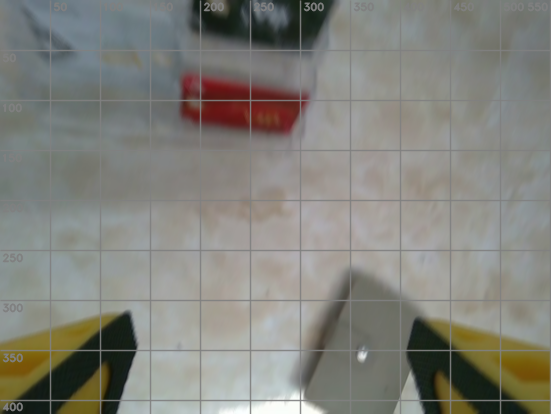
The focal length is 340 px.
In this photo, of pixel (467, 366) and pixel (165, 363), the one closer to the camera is pixel (467, 366).
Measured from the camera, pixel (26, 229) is 9 inches away.
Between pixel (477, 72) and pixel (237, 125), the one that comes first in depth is pixel (237, 125).
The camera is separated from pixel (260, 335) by 10 inches.
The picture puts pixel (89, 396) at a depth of 3 inches.
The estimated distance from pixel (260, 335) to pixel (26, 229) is 7 inches.
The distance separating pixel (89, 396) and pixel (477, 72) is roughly 17 inches.
